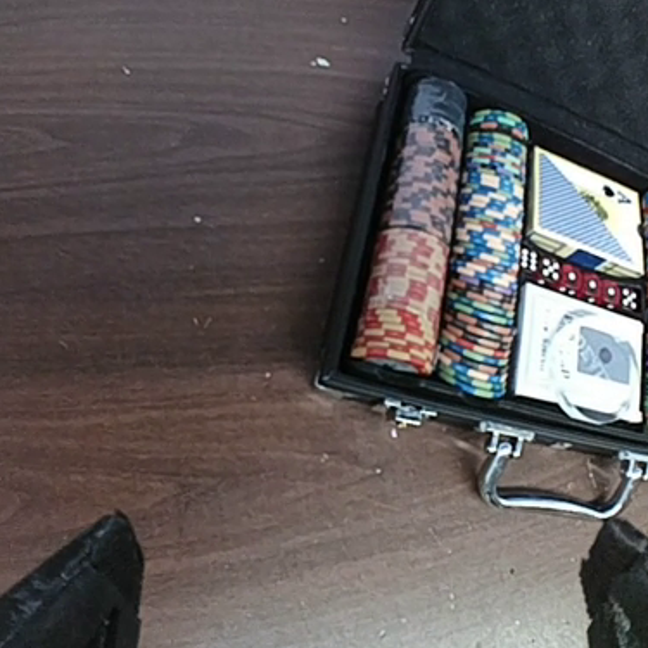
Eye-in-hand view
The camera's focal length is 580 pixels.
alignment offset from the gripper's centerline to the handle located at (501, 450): Right by 7.1 cm and down by 11.8 cm
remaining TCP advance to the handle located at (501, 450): 15.1 cm
